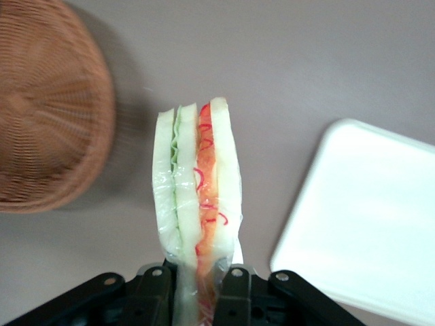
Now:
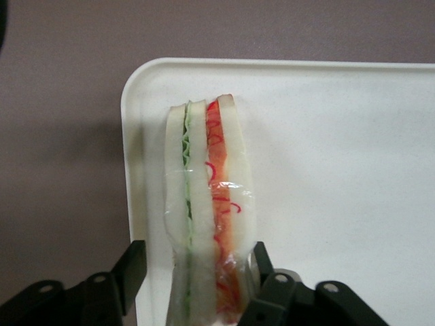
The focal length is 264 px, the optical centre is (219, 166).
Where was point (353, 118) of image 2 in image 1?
out of view
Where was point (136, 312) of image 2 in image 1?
[277, 246]
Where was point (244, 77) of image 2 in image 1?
[390, 142]
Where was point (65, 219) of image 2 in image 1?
[262, 183]
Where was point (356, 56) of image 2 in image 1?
out of view
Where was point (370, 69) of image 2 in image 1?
out of view
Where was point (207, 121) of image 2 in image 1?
moved
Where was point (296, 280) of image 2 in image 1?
on the gripper
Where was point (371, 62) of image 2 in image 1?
out of view
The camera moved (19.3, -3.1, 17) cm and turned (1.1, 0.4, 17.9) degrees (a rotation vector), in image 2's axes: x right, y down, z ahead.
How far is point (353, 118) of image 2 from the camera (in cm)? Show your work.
In image 1: out of view, so can't triangulate
Depth ≈ 20.4 cm
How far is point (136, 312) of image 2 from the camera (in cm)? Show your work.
In image 1: (277, 246)
Lens distortion: small
With the camera's turn undone = (277, 246) rotated by (-1.1, -0.4, -17.9) degrees = (298, 230)
Shift in x = 298 − 136 = 162 px
Pixels from centre = 298 − 219 = 79 px
Depth = (focal length × move right − pixels from centre × move ahead) ÷ shift = (264 × 19.3 − 79 × 17) ÷ 162 = (5095.2 − 1343) ÷ 162 = 3752.2 ÷ 162 = 23.2 cm
